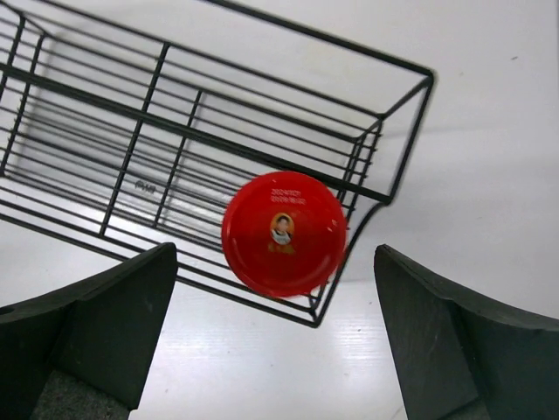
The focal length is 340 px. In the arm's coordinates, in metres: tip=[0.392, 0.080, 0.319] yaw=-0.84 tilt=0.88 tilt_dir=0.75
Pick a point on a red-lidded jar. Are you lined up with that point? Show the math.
Red-lidded jar: at (283, 233)
Going straight down, the gripper lands at: (277, 245)
Error right in the image ≈ 0.003 m
Error up in the image ≈ 0.007 m
Image right, in the arm's axes = (cos(yaw), sin(yaw)) = (cos(-0.84), sin(-0.84)) = (0.667, -0.745)
Image up, in the arm's axes = (-sin(yaw), cos(yaw)) = (0.745, 0.667)
Move = error right · image right + error up · image up = 0.003 · (0.667, -0.745) + 0.007 · (0.745, 0.667) = (0.007, 0.002) m
New position = tip + move = (0.392, 0.080) + (0.007, 0.002) = (0.399, 0.082) m
Length of the move = √(0.007² + 0.002²) = 0.007 m
Lined up (within 0.02 m)? 0.007 < 0.02, so yes
